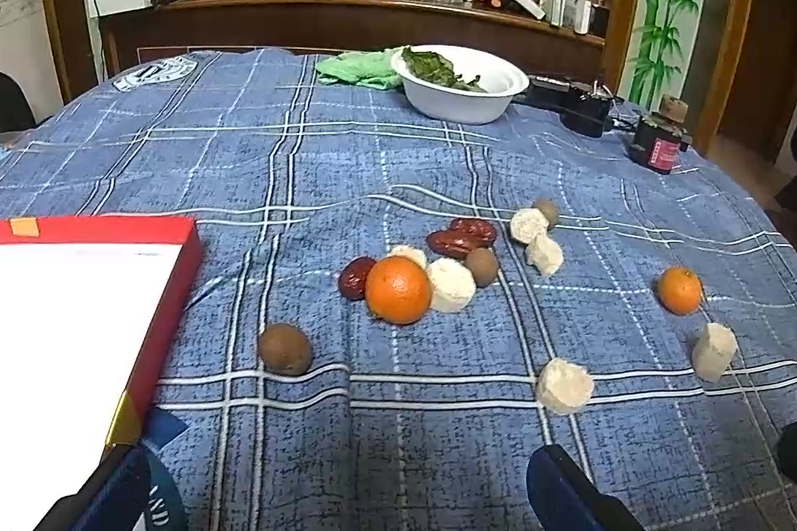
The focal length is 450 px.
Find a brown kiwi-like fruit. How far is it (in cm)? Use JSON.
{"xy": [284, 349], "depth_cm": 19.7}
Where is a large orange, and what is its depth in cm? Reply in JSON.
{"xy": [398, 290], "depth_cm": 21.5}
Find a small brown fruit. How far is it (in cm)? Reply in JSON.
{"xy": [482, 266], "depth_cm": 24.4}
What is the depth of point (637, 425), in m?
0.186
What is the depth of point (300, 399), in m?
0.197
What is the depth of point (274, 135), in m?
0.392
